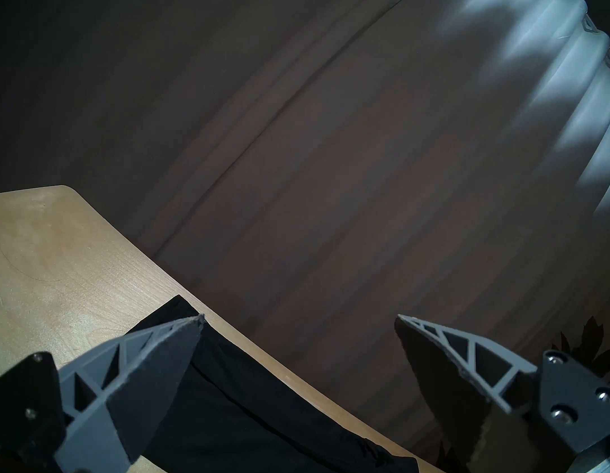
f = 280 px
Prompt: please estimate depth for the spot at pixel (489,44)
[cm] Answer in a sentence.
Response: In this image, the depth of the spot at pixel (489,44) is roughly 90.5 centimeters.

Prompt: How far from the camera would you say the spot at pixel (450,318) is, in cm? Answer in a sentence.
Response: The distance from the camera to the spot at pixel (450,318) is 107.8 centimeters.

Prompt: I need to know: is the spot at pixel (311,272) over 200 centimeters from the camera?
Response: no

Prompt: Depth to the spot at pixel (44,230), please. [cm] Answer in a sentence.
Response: Relative to the camera, the spot at pixel (44,230) sits at a depth of 29.2 centimeters.

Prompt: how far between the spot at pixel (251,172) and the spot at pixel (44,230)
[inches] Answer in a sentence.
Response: The spot at pixel (44,230) lies at a distance from the spot at pixel (251,172) of about 27.3 inches.

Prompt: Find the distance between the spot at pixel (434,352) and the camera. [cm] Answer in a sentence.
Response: Measured from the camera, the spot at pixel (434,352) is 8.1 centimeters away.

